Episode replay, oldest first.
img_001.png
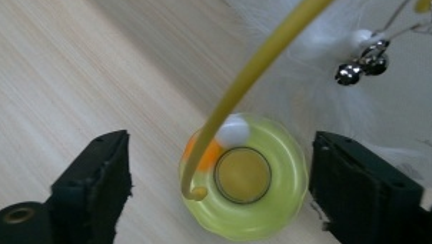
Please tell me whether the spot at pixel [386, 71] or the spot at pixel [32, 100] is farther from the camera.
the spot at pixel [32, 100]
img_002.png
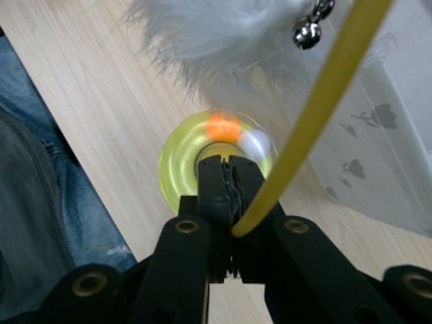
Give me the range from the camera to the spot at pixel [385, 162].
roughly 22.4 centimeters
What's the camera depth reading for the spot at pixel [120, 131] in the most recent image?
roughly 37.3 centimeters
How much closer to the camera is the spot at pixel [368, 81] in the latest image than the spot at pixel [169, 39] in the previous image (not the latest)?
7.6 centimeters
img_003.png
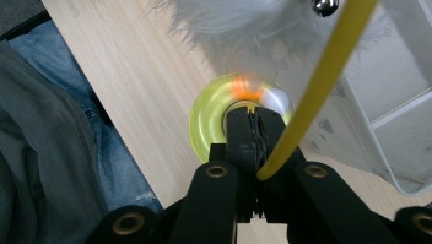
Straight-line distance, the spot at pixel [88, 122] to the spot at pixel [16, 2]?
roughly 96.4 centimeters
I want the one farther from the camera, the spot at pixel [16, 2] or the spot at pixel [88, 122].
the spot at pixel [16, 2]
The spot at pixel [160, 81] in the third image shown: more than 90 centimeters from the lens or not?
no
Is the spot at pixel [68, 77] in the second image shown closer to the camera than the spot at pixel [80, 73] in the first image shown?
no
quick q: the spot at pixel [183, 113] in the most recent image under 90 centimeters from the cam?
yes
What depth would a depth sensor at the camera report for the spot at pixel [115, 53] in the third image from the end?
roughly 26.9 centimeters
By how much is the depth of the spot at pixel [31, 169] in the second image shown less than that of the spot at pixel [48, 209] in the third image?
7.5 centimeters
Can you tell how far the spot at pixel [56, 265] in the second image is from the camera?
roughly 39.5 centimeters
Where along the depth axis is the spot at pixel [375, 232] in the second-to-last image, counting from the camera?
roughly 39.3 centimeters
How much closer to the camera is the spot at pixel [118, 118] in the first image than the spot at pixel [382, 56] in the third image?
15.8 centimeters
